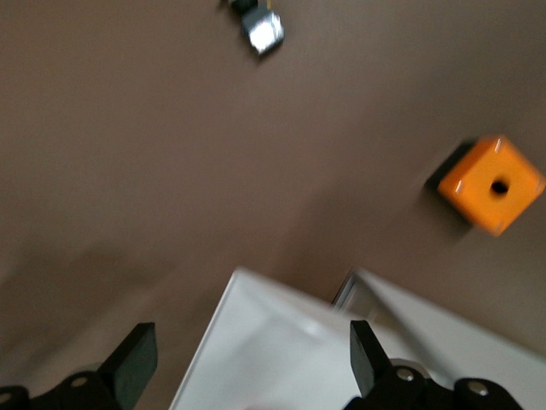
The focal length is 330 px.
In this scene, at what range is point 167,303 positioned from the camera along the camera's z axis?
1.386ft

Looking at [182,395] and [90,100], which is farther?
[90,100]

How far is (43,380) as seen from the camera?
43.5 centimetres

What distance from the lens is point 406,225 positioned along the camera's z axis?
1.375 feet

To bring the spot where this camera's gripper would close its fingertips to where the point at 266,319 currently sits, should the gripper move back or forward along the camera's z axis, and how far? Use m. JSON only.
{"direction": "forward", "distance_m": 0.116}

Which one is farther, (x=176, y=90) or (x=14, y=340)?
(x=14, y=340)

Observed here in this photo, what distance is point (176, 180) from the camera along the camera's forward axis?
397mm

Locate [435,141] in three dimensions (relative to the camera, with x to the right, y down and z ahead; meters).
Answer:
(0.197, -0.080, 0.402)

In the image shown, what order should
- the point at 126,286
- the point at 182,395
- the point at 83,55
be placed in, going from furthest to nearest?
1. the point at 126,286
2. the point at 83,55
3. the point at 182,395

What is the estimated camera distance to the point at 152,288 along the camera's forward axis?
1.370 feet

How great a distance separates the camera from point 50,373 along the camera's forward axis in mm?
433

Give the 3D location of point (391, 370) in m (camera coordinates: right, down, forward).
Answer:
(0.038, 0.054, 0.108)

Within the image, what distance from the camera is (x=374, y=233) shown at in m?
0.420

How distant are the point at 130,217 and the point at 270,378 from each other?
249 mm

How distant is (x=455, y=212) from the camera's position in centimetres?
41.7

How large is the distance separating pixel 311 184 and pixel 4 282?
401mm

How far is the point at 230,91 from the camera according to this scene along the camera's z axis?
0.382m

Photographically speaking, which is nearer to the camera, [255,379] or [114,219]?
[255,379]

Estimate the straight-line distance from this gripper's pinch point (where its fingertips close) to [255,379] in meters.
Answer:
0.152

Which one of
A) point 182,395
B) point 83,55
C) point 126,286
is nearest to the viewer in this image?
point 182,395

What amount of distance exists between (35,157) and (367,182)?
396 mm

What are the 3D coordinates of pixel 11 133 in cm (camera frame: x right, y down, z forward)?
(-30.4, -8.4, 37.7)

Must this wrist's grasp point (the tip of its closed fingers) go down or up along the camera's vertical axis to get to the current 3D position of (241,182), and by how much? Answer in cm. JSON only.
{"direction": "up", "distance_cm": 8.9}

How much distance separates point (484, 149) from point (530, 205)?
0.453 feet

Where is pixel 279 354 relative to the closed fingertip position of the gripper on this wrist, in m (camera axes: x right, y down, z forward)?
(0.015, 0.068, 0.121)

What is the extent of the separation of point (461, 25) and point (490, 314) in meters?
0.373

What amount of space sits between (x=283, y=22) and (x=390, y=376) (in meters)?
0.374
